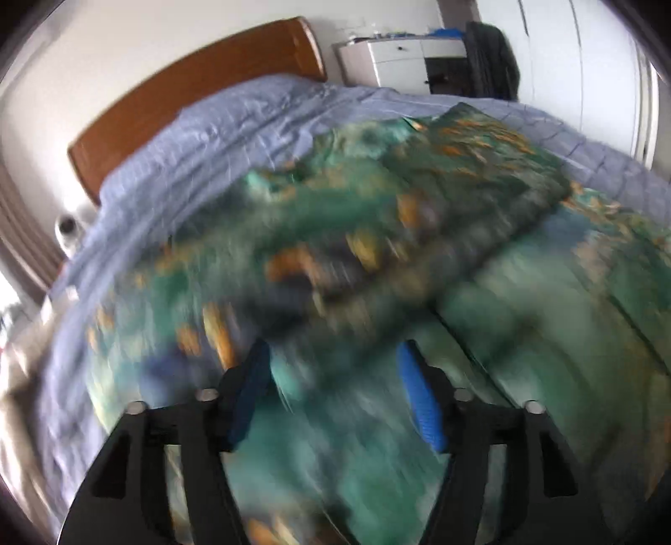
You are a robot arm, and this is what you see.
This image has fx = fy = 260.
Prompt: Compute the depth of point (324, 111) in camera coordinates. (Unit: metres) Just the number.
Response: 0.622

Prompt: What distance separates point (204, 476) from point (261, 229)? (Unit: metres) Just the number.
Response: 0.227

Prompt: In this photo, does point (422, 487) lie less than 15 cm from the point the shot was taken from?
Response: yep

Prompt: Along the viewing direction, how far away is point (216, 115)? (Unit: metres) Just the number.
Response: 0.963

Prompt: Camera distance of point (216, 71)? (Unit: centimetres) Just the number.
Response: 102.1

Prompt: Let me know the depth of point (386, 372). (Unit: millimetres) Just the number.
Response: 122

